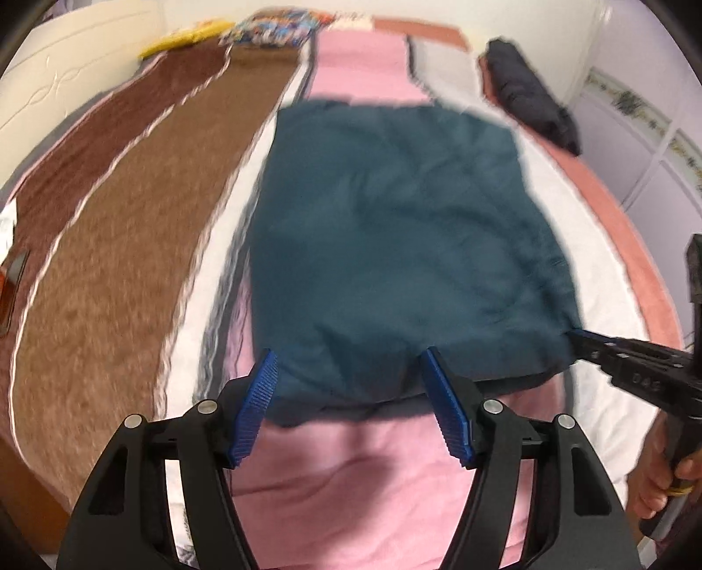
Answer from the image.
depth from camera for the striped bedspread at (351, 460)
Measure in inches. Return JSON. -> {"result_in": 7.1}
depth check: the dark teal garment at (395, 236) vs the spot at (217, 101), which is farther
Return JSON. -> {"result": "spot at (217, 101)"}
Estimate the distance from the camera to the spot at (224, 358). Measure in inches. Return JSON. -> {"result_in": 8.0}
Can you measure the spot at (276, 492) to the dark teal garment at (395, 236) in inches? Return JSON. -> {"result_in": 7.9}
